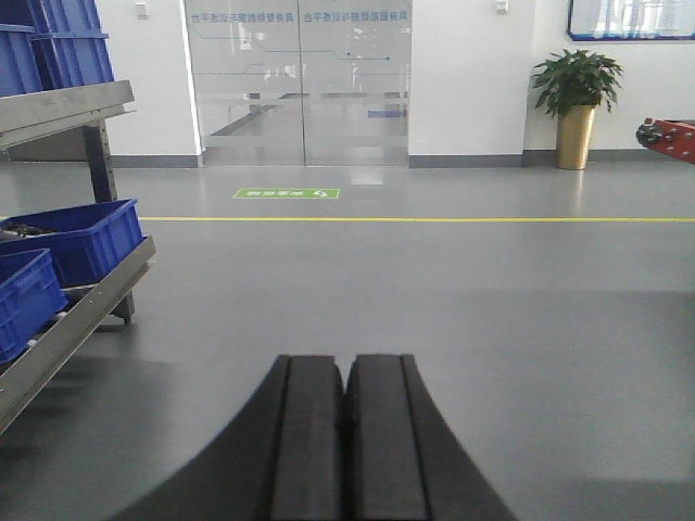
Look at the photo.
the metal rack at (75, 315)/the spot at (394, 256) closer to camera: The metal rack at (75, 315)
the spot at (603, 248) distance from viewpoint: 2.74 meters
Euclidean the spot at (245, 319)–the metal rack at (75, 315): 0.74 meters
